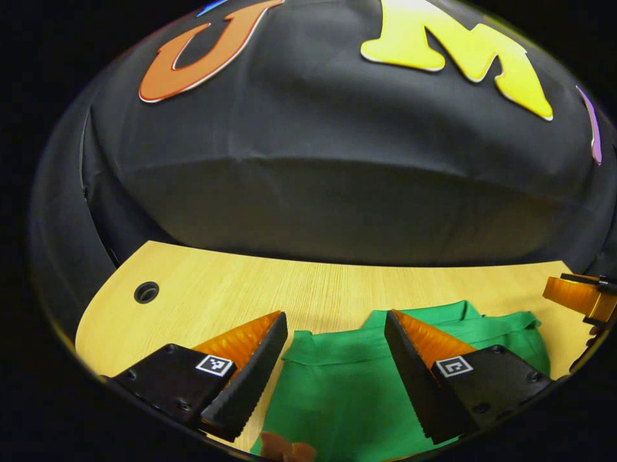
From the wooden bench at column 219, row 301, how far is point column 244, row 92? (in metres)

About 0.259 m, straight-line.

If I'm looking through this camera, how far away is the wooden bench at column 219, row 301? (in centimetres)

It's 19.7 cm away.

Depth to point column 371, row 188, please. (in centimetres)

19.8 cm, roughly.

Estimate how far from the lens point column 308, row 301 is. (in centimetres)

Looks like 19.8 cm.

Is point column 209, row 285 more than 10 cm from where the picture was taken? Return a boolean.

true

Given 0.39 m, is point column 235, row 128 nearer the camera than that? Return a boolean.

true

